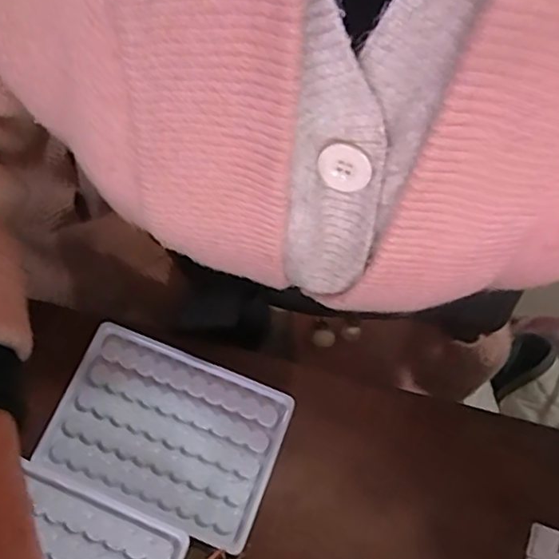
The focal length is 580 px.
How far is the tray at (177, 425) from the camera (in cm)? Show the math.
Opposite edges: (64, 391), (270, 477)
Physical size ≈ 13.4 cm
Size in the image = √((270 - 64)² + (477 - 391)²) = 223 px
Distance = focal length × physical size / size in the image = 580 × 13.4 / 223 = 34.9 cm
